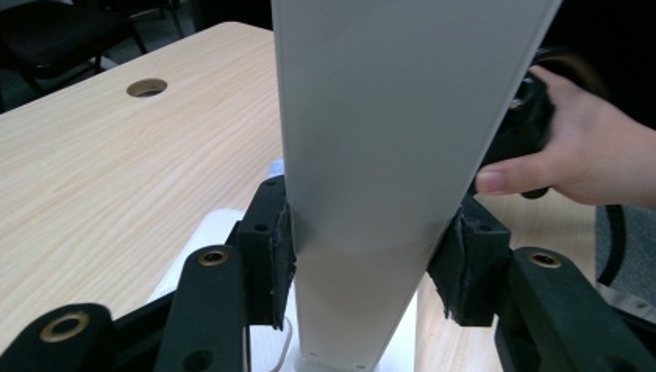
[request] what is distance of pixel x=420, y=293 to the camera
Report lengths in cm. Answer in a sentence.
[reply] Pixel x=420, y=293 has a depth from the camera of 24.6 cm.
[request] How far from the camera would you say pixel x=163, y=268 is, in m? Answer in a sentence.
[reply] In this image, the depth of pixel x=163, y=268 is roughly 0.251 m.
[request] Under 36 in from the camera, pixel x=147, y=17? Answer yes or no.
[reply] no
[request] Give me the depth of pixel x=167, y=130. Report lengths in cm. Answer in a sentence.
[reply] The estimated depth of pixel x=167, y=130 from the camera is 37.2 cm.
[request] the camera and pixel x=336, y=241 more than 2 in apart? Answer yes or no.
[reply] yes
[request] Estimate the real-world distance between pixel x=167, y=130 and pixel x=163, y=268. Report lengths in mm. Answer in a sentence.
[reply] Measured in 3D, the distance from pixel x=167, y=130 to pixel x=163, y=268 is 180 mm.
